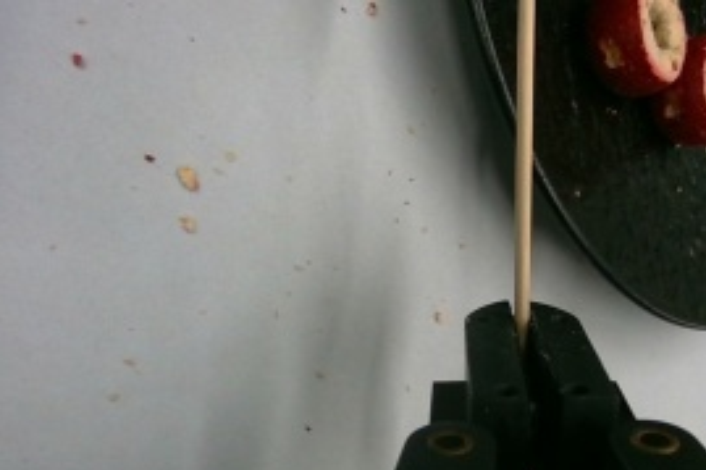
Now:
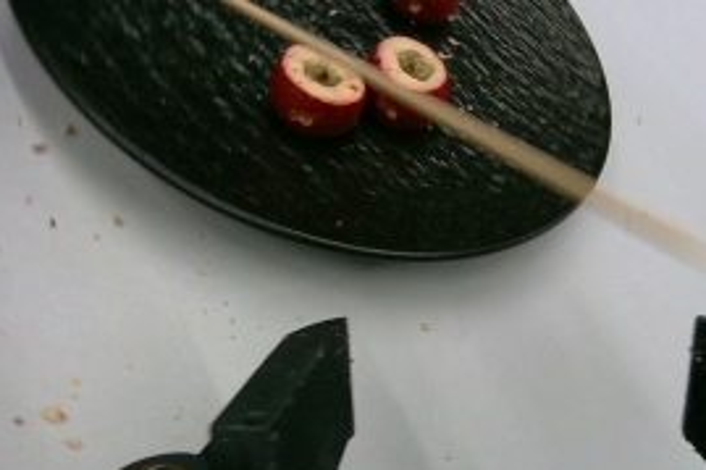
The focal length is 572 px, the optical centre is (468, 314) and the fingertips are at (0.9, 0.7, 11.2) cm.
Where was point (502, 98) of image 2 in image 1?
out of view
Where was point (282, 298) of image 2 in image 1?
[460, 211]
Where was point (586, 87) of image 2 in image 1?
out of view
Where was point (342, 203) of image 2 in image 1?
[584, 169]
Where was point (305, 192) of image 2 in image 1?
[563, 132]
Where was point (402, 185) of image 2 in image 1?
[629, 187]
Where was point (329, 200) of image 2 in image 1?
[576, 158]
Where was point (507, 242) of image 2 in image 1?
[673, 317]
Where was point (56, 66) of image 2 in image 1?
out of view
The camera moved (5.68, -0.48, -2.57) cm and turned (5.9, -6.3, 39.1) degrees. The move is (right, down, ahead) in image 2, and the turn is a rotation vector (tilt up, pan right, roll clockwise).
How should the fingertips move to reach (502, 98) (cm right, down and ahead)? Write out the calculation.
Same point in image 1: out of view, so can't triangulate
Estimated depth ≈ 22.8 cm
Right of the camera = (x - centre x) · depth / focal length = (502 - 468) · 22.8 / 572 = 1.4 cm
Down from the camera = (y - centre y) · depth / focal length = (98 - 314) · 22.8 / 572 = -8.6 cm
Offset = (right, down, depth) - fingertips = (1.4, -8.6, 22.8) - (0.9, 0.7, 11.2) = (0.5, -9.3, 11.6) cm
Between the fingers? no
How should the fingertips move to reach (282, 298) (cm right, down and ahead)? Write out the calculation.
Same point in image 1: (460, 211)
Lens distortion: small
Corrected for the turn = (460, 211) rotated by (-5.9, 6.3, -39.1) degrees = (475, 274)
Parallax in x = 475 - 282 = 193 px
Pixels from centre = 475 - 468 = 7 px
Depth = (focal length · move right - pixels from centre · move ahead) / parallax = (572 · 5.68 - 7 · (-2.57)) / 193 = (3248.96 - (-17.99)) / 193 = 3266.95 / 193 = 16.9 cm
Right of the camera = (x - centre x) · depth / focal length = (282 - 468) · 16.9 / 572 = -5.5 cm
Down from the camera = (y - centre y) · depth / focal length = (298 - 314) · 16.9 / 572 = -0.5 cm
Offset = (right, down, depth) - fingertips = (-5.5, -0.5, 16.9) - (0.9, 0.7, 11.2) = (-6.4, -1.2, 5.7) cm
Between the fingers? no
